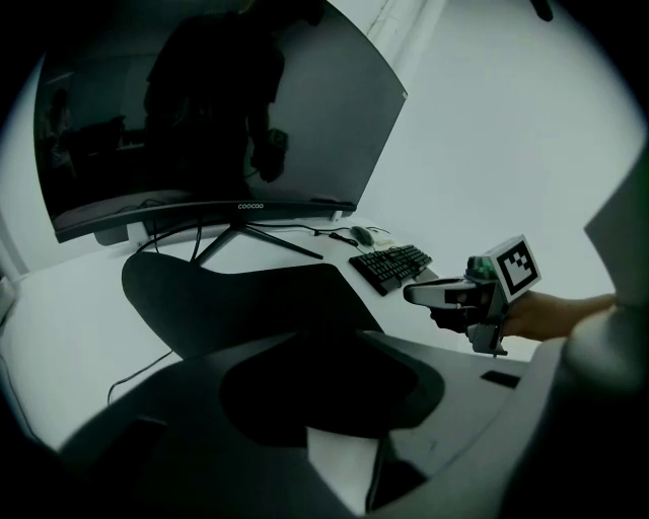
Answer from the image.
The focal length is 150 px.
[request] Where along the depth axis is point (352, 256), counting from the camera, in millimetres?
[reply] 446 mm
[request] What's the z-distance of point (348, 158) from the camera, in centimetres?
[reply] 29.8 cm
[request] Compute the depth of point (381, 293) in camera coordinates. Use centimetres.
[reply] 35.3 cm
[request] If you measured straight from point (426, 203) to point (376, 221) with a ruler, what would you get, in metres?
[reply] 0.275 m
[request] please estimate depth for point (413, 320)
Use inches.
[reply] 12.8 in
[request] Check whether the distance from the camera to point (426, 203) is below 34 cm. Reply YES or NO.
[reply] NO
